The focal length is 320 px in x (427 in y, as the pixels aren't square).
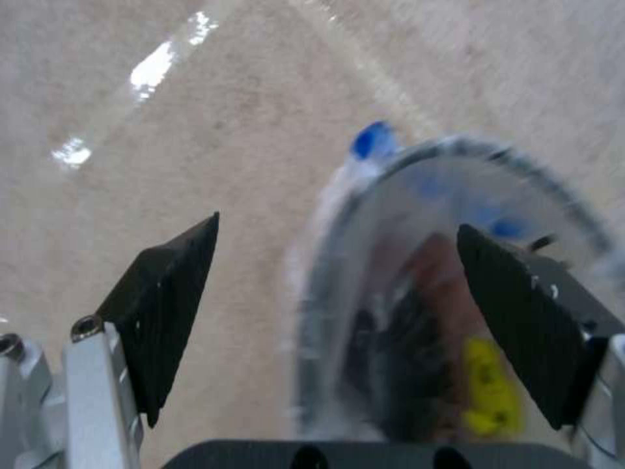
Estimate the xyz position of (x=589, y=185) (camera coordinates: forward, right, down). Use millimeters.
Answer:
(516, 453, -60)

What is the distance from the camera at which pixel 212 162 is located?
1.603ft

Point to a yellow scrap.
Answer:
(488, 391)

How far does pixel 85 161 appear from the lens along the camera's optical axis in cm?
47.8

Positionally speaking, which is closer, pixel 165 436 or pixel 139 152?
pixel 165 436

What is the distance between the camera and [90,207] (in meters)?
0.46

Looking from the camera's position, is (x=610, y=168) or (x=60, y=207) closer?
(x=60, y=207)

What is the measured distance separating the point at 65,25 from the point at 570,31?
88.8 cm

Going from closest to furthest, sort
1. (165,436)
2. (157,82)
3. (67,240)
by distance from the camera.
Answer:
(165,436), (67,240), (157,82)

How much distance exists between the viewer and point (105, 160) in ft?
1.58

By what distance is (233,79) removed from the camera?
0.52 metres

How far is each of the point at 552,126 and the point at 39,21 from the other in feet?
2.85

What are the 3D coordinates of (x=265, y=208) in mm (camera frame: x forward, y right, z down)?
(478, -70, -30)

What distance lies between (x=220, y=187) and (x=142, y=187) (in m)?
0.12

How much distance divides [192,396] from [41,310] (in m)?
0.23

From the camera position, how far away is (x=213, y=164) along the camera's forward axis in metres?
0.49

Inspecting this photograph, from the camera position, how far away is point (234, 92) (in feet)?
1.69

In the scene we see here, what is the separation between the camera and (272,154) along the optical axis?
0.50m
